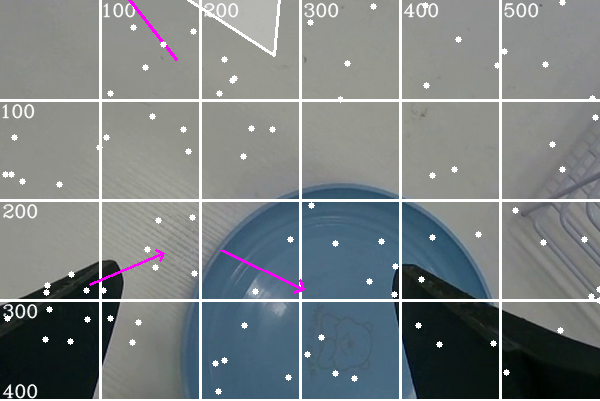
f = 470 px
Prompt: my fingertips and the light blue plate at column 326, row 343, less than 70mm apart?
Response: no

